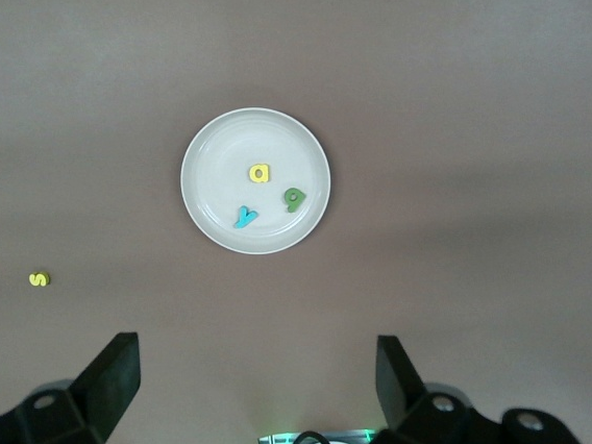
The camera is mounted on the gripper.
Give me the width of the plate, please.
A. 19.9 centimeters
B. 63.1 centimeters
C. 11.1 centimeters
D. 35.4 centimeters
A
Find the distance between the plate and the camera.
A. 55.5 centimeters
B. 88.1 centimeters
A
